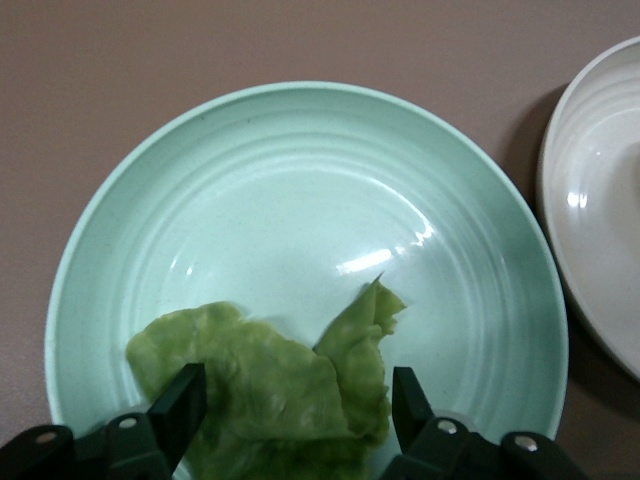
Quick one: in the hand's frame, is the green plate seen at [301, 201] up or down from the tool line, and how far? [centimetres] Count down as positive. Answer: -8.0
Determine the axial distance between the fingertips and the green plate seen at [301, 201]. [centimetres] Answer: 2.6
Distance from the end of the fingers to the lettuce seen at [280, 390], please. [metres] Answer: 0.020
